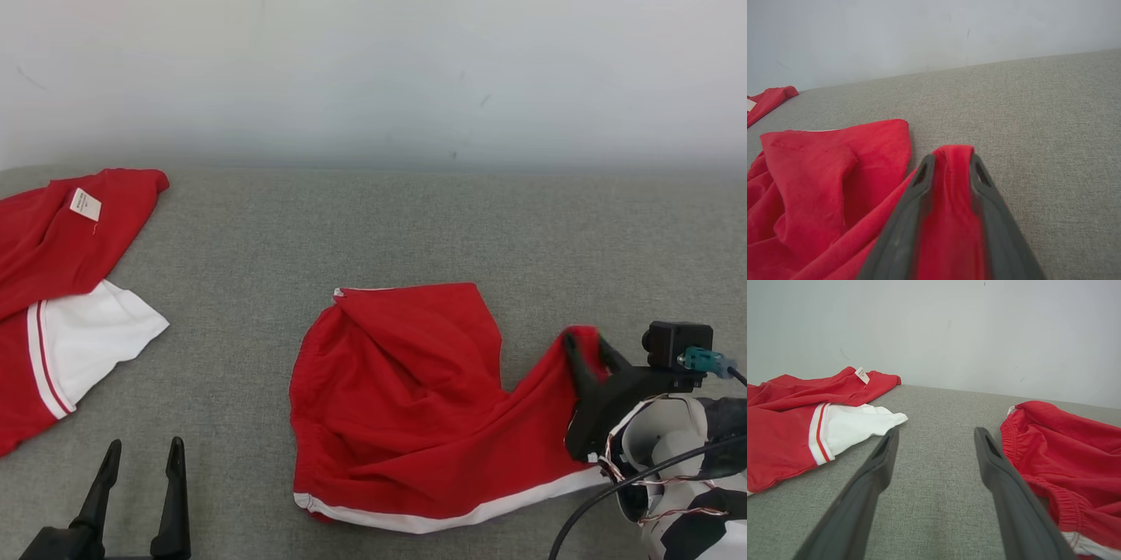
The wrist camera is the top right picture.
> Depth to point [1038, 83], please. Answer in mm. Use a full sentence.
Point [1038, 83] has a depth from the camera of 229 mm.
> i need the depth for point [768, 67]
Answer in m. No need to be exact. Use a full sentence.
The estimated depth of point [768, 67] from the camera is 0.64 m.
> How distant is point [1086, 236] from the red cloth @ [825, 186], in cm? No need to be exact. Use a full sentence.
The vector from the red cloth @ [825, 186] to point [1086, 236] has a length of 18 cm.
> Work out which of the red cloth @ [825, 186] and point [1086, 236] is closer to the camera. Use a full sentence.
In this photo, of the red cloth @ [825, 186] and point [1086, 236], the one closer to the camera is point [1086, 236].
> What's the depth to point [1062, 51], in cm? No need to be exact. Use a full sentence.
The camera sees point [1062, 51] at a depth of 39 cm.
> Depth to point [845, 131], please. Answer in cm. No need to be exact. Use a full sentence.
From the lens, point [845, 131] is about 21 cm away.
